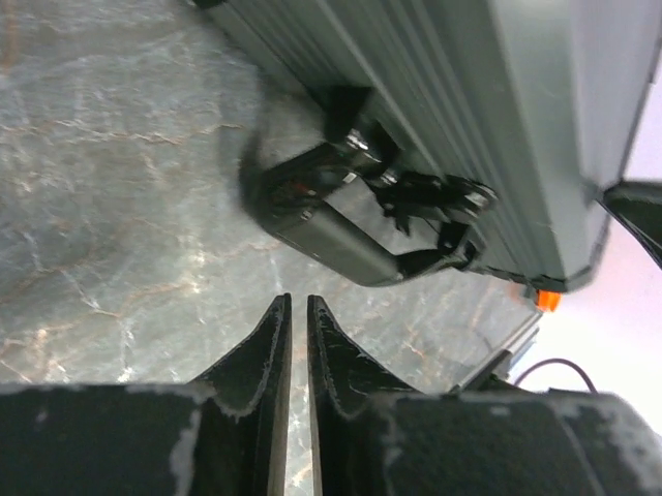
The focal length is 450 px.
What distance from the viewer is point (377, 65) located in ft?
0.405

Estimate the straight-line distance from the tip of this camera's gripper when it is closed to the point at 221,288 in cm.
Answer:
5.1

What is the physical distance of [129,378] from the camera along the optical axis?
15.9 cm

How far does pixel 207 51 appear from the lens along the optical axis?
152 millimetres

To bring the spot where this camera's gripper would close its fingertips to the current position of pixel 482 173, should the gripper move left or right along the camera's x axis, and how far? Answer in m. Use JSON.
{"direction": "right", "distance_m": 0.066}

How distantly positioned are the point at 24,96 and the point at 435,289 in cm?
32.1

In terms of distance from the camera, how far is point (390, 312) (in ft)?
1.048

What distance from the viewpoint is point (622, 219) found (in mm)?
239

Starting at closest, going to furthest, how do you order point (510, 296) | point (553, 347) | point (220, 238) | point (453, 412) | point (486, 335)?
point (453, 412)
point (220, 238)
point (486, 335)
point (510, 296)
point (553, 347)

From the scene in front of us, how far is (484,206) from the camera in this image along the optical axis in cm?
19.0

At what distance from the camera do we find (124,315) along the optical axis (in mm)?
152

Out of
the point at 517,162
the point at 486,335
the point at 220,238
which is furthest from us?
the point at 486,335

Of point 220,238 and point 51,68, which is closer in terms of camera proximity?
point 51,68

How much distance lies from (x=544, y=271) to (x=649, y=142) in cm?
55.1

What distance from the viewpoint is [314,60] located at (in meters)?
0.132

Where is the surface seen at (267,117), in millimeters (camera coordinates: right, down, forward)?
(-26, -53, 181)

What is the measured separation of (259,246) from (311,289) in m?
0.051

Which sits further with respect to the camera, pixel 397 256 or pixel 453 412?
pixel 397 256

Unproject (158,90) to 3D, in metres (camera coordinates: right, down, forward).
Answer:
(-0.056, -0.051, 0.141)

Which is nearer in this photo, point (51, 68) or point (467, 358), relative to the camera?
point (51, 68)

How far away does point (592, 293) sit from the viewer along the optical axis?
745mm

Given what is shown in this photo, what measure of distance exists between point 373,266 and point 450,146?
91 mm

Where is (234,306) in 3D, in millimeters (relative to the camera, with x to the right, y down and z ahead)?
(-42, 25, 193)

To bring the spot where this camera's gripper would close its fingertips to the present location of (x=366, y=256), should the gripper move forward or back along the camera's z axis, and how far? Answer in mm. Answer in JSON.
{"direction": "forward", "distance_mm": 74}

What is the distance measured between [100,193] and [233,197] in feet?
0.177

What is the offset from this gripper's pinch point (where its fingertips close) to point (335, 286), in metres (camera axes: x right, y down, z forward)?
(0.013, 0.003, 0.106)

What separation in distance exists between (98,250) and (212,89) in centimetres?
6.9
